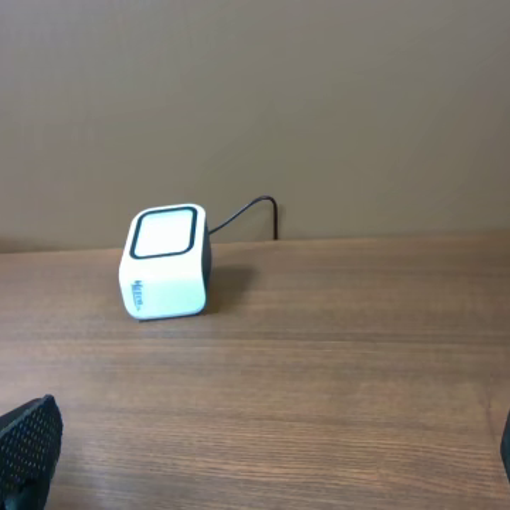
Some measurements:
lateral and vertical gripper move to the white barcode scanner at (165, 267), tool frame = 12 cm to the left, 14 cm down
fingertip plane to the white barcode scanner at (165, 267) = 36 cm
